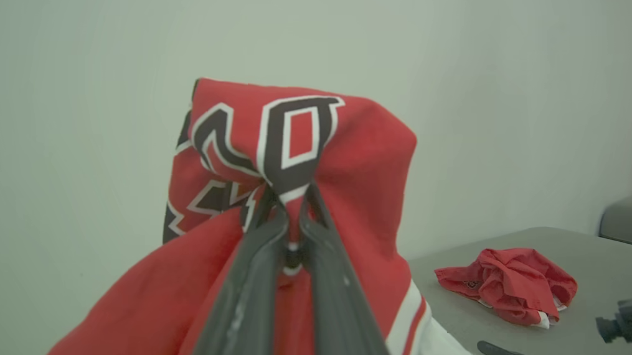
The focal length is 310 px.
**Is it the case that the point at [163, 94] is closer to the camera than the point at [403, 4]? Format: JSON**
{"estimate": true}

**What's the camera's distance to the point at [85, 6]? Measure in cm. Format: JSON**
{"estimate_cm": 39.9}

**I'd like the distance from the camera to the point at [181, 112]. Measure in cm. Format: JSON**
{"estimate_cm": 50.5}

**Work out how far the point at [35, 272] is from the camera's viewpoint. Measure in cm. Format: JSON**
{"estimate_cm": 41.9}

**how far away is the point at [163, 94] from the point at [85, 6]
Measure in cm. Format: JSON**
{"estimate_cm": 16.1}

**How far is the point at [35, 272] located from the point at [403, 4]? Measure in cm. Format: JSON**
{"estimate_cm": 87.2}

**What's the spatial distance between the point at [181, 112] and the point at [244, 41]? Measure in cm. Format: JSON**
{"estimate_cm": 17.4}

